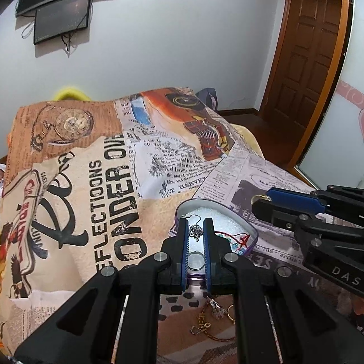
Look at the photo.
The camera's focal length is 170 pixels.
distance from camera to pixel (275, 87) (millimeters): 1571
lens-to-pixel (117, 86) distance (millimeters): 1100
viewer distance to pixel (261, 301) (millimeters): 47
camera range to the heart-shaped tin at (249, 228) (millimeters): 179
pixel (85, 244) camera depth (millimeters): 184
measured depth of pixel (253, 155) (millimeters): 373
